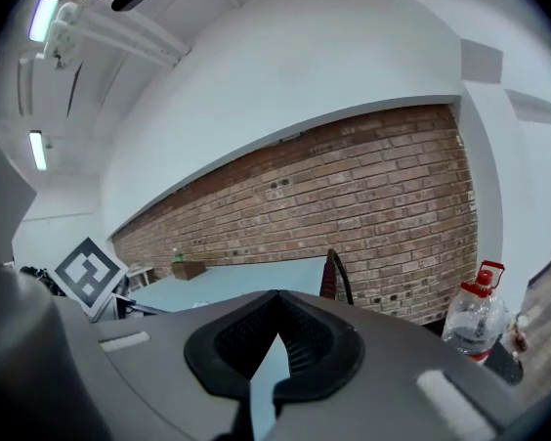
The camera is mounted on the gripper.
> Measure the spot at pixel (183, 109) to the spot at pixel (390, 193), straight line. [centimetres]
The distance is about 104.9 cm.
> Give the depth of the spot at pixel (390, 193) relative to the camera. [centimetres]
44.1 cm, roughly.
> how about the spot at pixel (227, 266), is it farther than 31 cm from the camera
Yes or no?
yes
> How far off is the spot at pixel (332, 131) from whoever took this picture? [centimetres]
Its depth is about 48.4 cm.
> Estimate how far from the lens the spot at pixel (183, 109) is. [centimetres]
Depth: 61.0 cm.
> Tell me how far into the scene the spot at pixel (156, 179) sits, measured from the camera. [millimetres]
The spot at pixel (156, 179) sits about 741 mm away.
